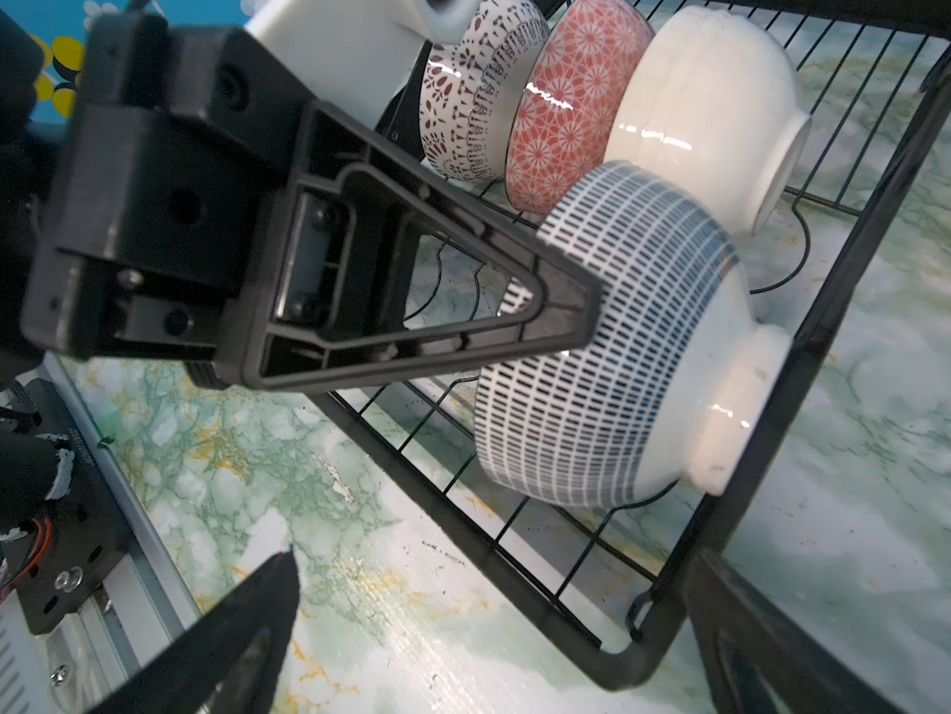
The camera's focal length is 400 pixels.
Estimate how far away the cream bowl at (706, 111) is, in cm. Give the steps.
Actual span ≈ 8.2 cm
Edges: (637, 66), (795, 163)
Apparent span = √((795 − 637)² + (163 − 66)²) = 185 px
Depth = focal length × actual span / apparent span = 400 × 8.2 / 185 = 17.7 cm
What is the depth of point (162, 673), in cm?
6.6
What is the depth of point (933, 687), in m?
0.163
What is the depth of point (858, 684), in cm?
5.9
